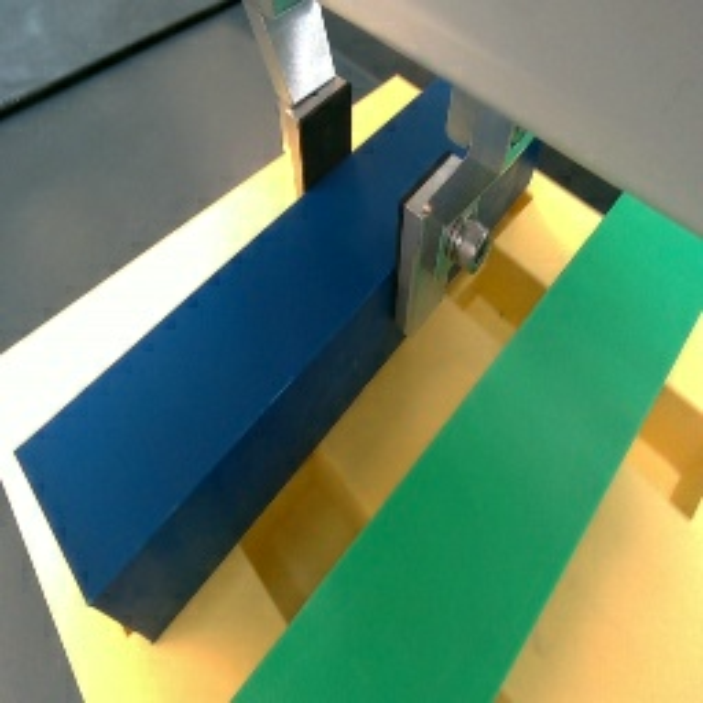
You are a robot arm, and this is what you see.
1. Range to the spot at pixel [157, 67] in centimetres? Round it.
35
2. Please compare the spot at pixel [133, 380] and the spot at pixel [663, 523] and say which is nearer to the camera.
spot at pixel [133, 380]
3. Given 32 cm, is the spot at pixel [75, 366] nearer the camera than that? Answer yes or no.
yes
